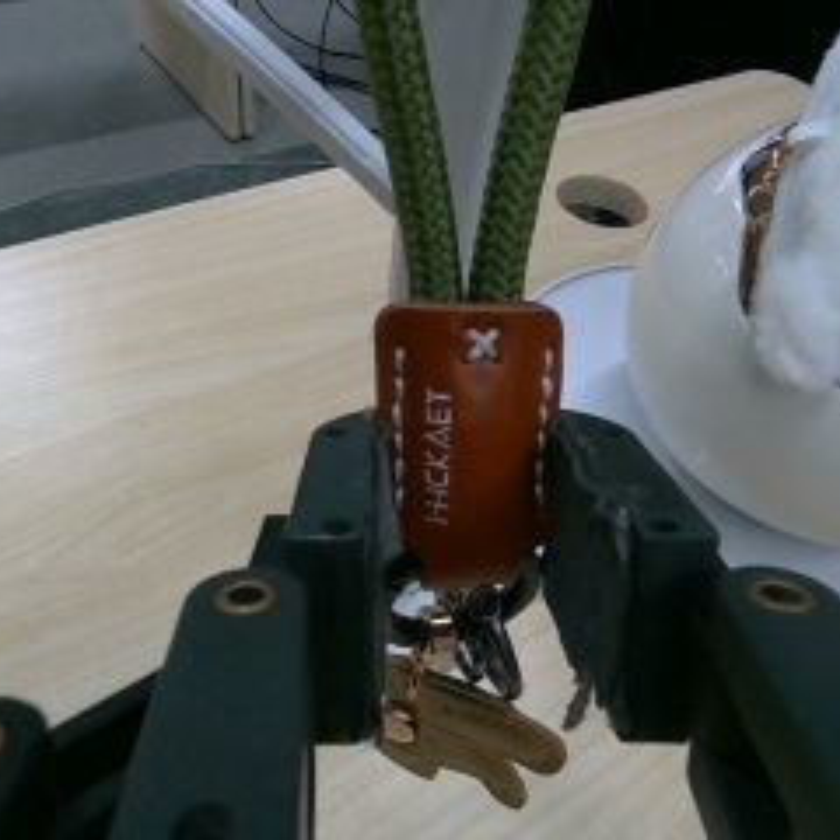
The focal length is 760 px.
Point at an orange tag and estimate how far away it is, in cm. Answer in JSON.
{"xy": [463, 355], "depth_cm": 9.0}
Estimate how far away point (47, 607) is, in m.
0.22
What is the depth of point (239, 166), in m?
1.50
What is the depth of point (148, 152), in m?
1.49
